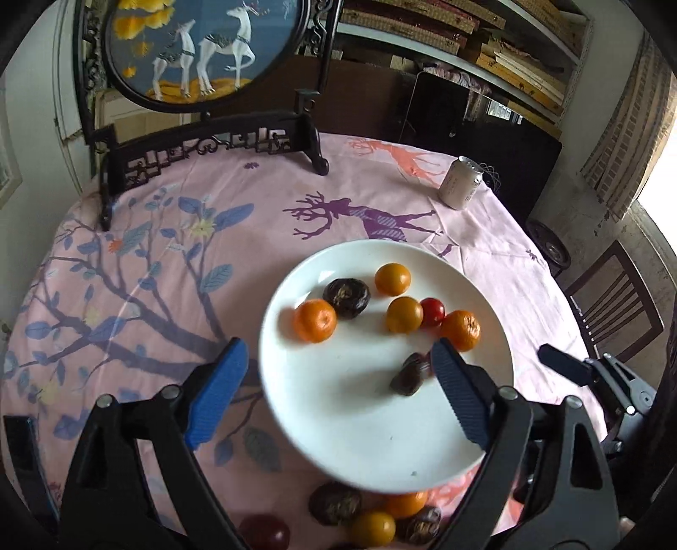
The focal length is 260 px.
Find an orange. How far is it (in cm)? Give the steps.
Position in the image: (313, 317)
Endpoints: (293, 320), (336, 320)
Apparent span = 336 − 293 = 43 px
Actual span ≈ 3.8 cm
Depth = focal length × actual span ÷ apparent span = 260 × 3.8 ÷ 43 = 23.0 cm
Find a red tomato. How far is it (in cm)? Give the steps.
Position in the image: (433, 308)
Endpoints: (432, 297), (433, 327)
Apparent span = √((433 − 432)² + (327 − 297)²) = 30 px
Actual span ≈ 3.0 cm
Depth = focal length × actual span ÷ apparent span = 260 × 3.0 ÷ 30 = 26.0 cm
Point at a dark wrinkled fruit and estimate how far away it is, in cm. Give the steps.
Position in the image: (349, 296)
Endpoints: (334, 279), (361, 311)
Apparent span = √((361 − 334)² + (311 − 279)²) = 42 px
Actual span ≈ 4.1 cm
Depth = focal length × actual span ÷ apparent span = 260 × 4.1 ÷ 42 = 25.4 cm
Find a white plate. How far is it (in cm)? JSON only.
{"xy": [377, 440], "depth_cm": 18.2}
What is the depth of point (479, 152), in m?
1.03
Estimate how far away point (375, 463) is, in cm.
16.4
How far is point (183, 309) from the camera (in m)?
0.23
